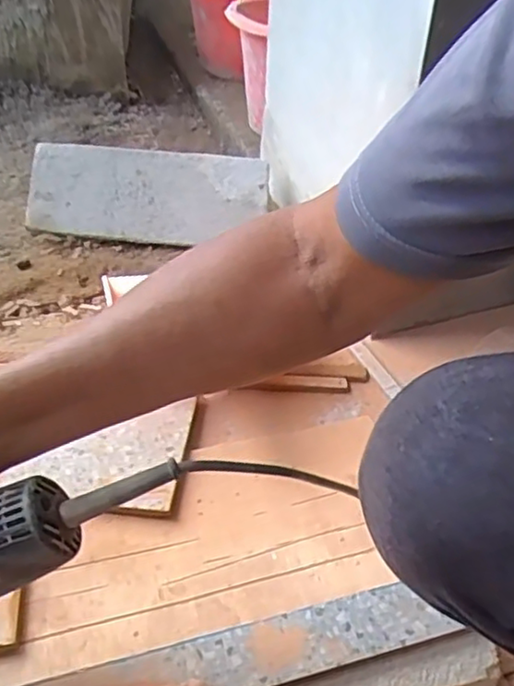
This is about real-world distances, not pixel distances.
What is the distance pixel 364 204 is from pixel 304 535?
35.8 centimetres

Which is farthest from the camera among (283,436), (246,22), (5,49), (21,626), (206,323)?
(5,49)

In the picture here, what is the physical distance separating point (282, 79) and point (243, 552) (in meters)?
0.60

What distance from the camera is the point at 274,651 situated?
0.46m

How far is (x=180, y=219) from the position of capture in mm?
917

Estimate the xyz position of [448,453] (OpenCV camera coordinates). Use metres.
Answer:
(0.082, 0.047, 0.281)

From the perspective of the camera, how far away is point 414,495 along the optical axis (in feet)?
0.94

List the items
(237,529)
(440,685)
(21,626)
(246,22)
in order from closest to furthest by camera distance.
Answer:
(440,685), (21,626), (237,529), (246,22)

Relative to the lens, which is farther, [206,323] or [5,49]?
[5,49]

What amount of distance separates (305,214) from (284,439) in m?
0.34

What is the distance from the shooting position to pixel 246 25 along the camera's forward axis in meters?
1.01

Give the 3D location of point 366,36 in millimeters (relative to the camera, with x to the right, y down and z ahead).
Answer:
(116, -325, 709)

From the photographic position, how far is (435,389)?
308 millimetres

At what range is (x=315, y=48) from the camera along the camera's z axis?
31.07 inches

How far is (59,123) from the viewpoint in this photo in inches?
47.24

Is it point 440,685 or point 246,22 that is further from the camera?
point 246,22

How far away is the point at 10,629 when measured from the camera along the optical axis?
505 mm

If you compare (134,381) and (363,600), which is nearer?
(134,381)

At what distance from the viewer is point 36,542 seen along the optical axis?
367 mm

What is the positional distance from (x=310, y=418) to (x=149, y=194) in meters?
0.42

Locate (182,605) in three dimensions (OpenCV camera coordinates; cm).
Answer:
(-6.2, 21.7, 53.9)

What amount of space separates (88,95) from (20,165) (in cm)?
25.1

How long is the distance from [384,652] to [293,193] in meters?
0.67
